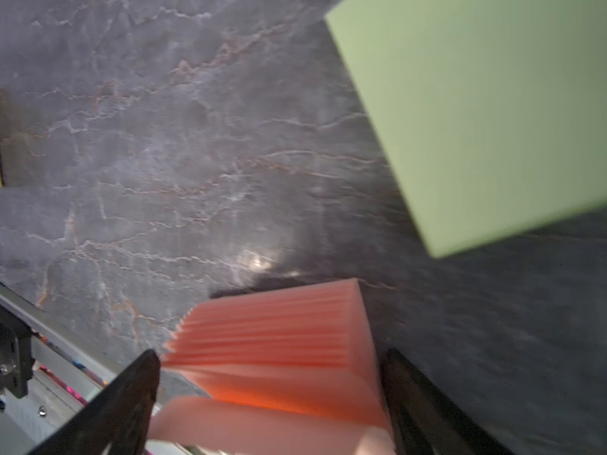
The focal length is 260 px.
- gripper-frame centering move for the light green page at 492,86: right by 6 cm; up by 9 cm
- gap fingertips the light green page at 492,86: 11 cm
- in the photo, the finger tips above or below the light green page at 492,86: below
